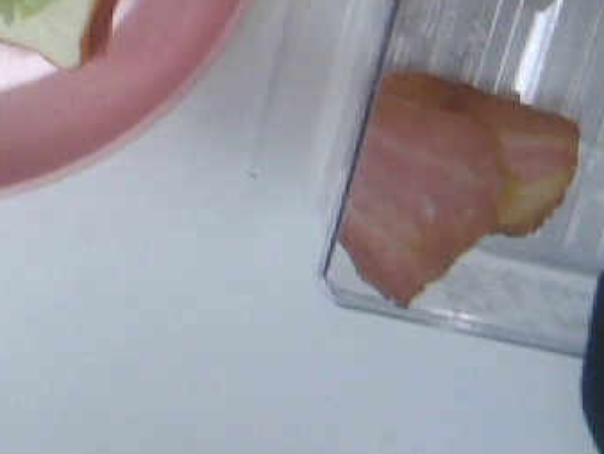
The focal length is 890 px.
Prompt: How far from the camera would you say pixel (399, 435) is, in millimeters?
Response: Approx. 322 mm.

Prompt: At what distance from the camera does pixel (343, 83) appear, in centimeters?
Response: Approx. 27.2 cm.

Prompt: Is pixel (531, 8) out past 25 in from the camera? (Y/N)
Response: N.

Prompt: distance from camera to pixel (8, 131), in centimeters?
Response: Approx. 26.0 cm.

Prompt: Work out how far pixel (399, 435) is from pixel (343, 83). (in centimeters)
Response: Approx. 12.6 cm.

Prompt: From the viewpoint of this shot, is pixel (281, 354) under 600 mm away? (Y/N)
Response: Y.

